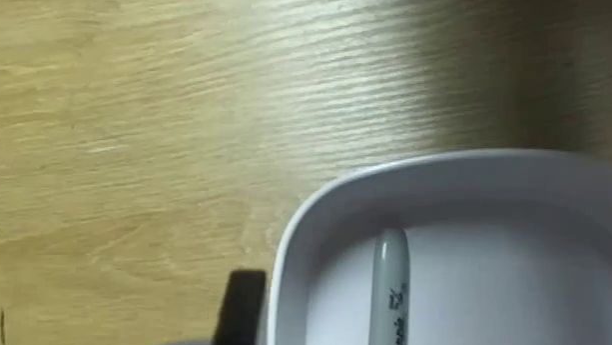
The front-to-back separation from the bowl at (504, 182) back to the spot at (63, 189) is 0.07 m.
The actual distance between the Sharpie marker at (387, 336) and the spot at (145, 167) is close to 0.15 m.
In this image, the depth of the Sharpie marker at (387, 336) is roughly 0.35 m.
